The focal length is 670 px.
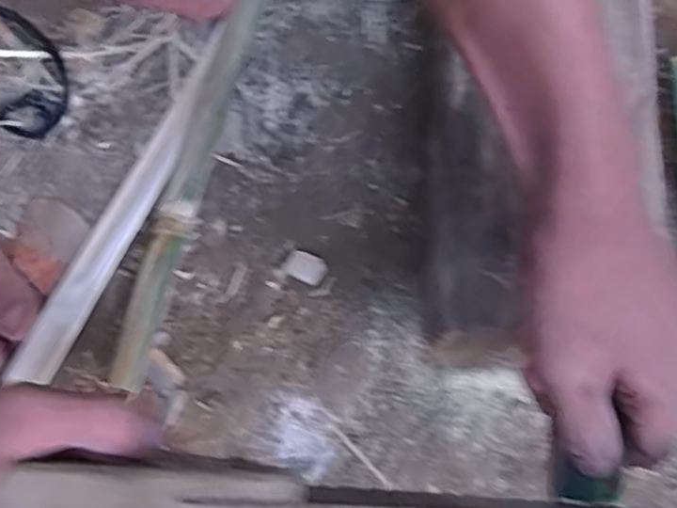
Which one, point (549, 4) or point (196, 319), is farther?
point (196, 319)

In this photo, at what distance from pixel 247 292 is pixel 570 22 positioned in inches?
11.45

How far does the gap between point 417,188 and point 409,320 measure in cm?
9.1

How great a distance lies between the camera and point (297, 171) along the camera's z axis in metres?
0.470

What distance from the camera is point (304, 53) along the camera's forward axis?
19.30 inches

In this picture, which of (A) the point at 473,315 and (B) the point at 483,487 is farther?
(B) the point at 483,487

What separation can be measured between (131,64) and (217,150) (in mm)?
93

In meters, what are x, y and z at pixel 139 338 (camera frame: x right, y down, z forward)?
(-0.123, 0.052, 0.417)

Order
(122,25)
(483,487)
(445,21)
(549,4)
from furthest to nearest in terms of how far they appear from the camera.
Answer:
(122,25) → (483,487) → (445,21) → (549,4)

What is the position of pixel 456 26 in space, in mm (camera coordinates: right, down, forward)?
(41, -79, 231)

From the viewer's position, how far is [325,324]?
0.436 m

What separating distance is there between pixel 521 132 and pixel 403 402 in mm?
233

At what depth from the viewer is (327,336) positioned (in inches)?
17.06

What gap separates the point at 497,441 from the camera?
1.352 feet

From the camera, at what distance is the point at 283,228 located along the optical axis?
1.506ft

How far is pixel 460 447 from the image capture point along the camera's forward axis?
412 millimetres

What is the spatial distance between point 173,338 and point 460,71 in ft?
0.819

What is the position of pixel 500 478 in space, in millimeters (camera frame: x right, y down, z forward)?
(100, 138, 407)

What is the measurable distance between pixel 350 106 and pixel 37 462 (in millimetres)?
311

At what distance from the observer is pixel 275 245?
0.456 m

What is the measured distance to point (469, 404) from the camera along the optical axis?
417 millimetres

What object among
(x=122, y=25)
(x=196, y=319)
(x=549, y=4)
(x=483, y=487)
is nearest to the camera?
(x=549, y=4)

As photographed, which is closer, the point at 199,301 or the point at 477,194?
the point at 477,194
